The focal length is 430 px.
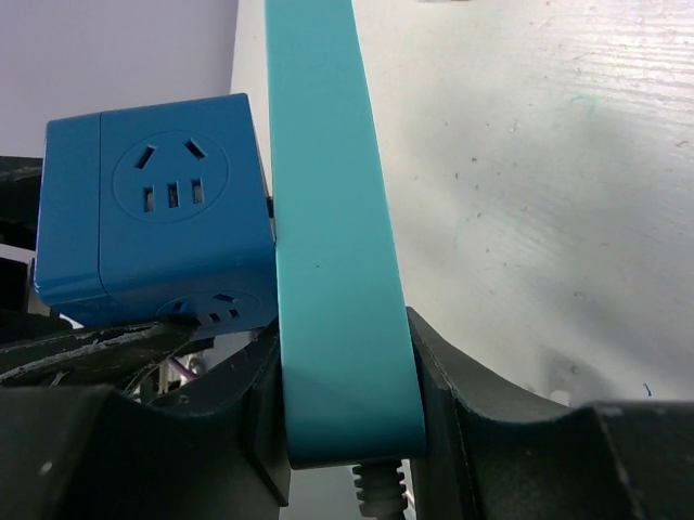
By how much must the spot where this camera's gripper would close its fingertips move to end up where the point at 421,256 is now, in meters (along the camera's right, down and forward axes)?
(0.044, -0.025, 0.126)

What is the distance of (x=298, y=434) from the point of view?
0.300ft

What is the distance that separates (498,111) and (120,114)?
17.5cm

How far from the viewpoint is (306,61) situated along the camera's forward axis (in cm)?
13.3

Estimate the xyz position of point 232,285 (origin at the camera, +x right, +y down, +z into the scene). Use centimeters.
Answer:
(-3.3, 0.5, 11.6)

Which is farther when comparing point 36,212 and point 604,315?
point 604,315

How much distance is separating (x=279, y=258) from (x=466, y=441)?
6.5 centimetres

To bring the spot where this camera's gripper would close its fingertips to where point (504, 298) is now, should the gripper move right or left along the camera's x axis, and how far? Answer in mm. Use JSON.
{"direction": "right", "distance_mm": 79}

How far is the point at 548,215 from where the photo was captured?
0.20m

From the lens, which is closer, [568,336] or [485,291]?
[568,336]

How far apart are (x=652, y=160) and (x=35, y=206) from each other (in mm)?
230

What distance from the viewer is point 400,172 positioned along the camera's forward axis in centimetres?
28.7

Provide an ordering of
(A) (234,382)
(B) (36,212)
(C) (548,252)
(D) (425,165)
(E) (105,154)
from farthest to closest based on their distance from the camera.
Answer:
(D) (425,165) → (C) (548,252) → (B) (36,212) → (E) (105,154) → (A) (234,382)

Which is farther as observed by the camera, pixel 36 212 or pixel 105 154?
pixel 36 212

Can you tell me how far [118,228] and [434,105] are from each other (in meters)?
0.20

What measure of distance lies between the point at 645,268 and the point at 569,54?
0.321ft

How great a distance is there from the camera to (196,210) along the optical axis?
0.364ft

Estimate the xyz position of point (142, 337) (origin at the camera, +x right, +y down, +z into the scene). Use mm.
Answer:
(-59, 20, 117)

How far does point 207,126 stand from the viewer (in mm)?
123

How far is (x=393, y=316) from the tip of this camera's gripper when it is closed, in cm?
4.9

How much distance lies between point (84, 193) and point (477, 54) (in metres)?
0.20

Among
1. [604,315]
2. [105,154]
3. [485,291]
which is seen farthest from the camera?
[485,291]

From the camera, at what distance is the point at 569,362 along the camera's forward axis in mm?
195

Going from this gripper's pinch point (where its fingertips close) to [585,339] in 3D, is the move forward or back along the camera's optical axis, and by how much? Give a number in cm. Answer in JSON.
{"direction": "forward", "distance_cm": 3.9}

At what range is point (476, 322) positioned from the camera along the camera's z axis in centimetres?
23.9

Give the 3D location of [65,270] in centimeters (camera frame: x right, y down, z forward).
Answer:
(-7.0, 0.1, 10.2)

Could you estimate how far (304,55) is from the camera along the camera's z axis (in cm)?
13.4
